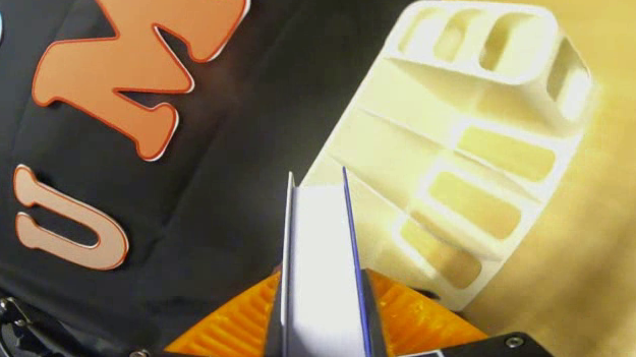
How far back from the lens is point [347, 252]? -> 14.4cm
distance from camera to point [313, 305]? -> 12.1cm
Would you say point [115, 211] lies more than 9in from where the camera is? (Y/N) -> Y
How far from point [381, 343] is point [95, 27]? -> 58.7cm
